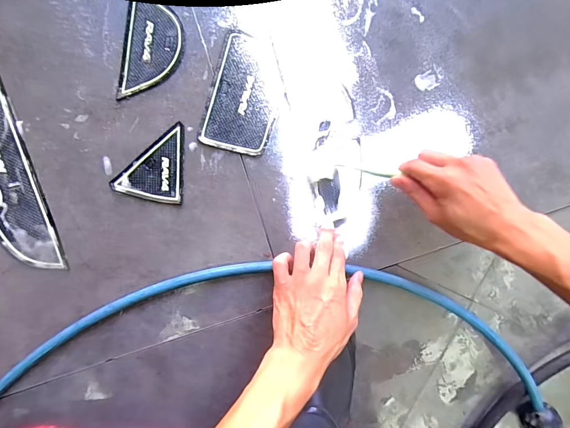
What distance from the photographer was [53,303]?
416mm

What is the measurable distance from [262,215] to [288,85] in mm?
161

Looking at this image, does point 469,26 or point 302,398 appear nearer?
point 302,398

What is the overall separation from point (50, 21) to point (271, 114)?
274mm

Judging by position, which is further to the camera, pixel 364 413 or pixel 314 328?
pixel 364 413

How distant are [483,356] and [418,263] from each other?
18.1 centimetres

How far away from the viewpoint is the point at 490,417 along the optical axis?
1.637 feet

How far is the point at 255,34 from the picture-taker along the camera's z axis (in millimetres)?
409

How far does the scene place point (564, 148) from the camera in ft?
1.466

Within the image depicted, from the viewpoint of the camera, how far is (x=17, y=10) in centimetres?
39.3

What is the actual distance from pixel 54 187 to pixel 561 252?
53.1 centimetres

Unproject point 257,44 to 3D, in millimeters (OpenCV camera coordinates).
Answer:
(-33, -203, 410)

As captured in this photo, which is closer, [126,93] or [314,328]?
[314,328]

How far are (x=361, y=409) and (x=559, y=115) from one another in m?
0.473

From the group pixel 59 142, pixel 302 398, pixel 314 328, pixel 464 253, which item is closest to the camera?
pixel 302 398

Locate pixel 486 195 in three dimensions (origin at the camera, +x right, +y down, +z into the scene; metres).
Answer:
(0.197, -0.018, 0.333)

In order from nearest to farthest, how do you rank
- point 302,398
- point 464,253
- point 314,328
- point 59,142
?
point 302,398
point 314,328
point 59,142
point 464,253

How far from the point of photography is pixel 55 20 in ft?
1.296

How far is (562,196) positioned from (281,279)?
0.388m

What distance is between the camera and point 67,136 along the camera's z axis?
404 mm

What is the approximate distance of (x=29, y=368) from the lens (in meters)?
0.413

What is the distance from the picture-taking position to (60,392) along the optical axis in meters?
0.432

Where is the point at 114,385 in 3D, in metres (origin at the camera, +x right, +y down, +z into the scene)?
(-0.217, 0.218, 0.435)
